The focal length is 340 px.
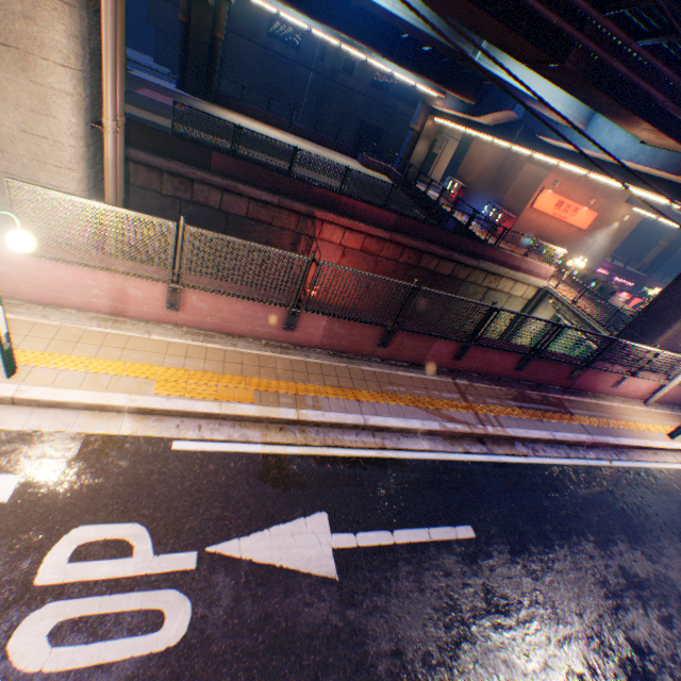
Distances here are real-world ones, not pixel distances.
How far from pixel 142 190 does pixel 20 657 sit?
15.7m

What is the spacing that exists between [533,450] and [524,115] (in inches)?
851

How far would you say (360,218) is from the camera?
685 inches

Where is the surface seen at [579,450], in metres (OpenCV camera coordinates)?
(6.42, 2.96, 9.16)

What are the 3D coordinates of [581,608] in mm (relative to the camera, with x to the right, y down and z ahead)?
(3959, 4396, 5594)

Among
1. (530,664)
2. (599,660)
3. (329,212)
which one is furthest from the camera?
(329,212)

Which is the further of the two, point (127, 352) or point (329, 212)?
point (329, 212)

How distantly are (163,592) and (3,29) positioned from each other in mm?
8029

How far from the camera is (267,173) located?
50.1 feet

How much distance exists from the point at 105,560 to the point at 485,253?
70.1 ft

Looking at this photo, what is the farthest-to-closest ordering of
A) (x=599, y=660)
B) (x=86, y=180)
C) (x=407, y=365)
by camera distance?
(x=407, y=365)
(x=86, y=180)
(x=599, y=660)

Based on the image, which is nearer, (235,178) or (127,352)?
(127,352)

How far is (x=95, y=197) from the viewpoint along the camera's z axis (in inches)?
272

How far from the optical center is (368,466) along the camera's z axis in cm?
625

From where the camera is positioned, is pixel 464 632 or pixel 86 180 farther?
pixel 86 180

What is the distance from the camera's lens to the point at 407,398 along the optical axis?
25.8 ft

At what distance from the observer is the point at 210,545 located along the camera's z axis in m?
4.38

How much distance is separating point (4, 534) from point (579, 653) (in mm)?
7729

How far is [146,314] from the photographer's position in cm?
665

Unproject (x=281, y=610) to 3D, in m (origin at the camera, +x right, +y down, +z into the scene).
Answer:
(-0.72, 3.27, 4.13)

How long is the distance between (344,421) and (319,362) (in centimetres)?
167

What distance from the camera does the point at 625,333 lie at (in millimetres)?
14555

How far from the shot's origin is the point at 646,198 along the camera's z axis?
27766 mm
